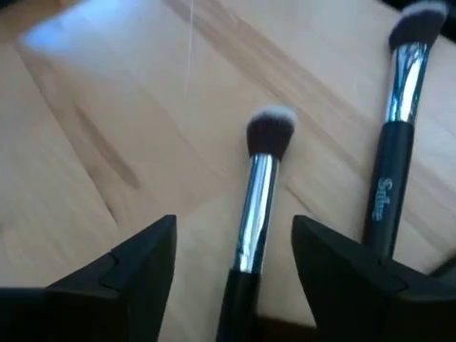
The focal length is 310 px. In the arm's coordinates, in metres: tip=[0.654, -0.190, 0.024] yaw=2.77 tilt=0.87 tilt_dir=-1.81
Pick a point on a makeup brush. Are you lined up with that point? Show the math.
Makeup brush: at (261, 180)
Where the gripper would land if it went straight down: (239, 238)
Error right in the picture ≈ 0.010 m
Error up in the picture ≈ 0.023 m
Picture right, in the arm's axes = (cos(yaw), sin(yaw)) = (cos(2.77), sin(2.77)) = (-0.932, 0.363)
Picture up, in the arm's axes = (-sin(yaw), cos(yaw)) = (-0.363, -0.932)
Move = error right · picture right + error up · picture up = 0.010 · (-0.932, 0.363) + 0.023 · (-0.363, -0.932) = (-0.018, -0.018) m
Goal = tip + move = (0.654, -0.190) + (-0.018, -0.018) = (0.636, -0.208) m
Distance to move = √((-0.018)² + (-0.018)²) = 0.025 m
Lined up (within 0.02 m)? 0.025 ≥ 0.02, so no
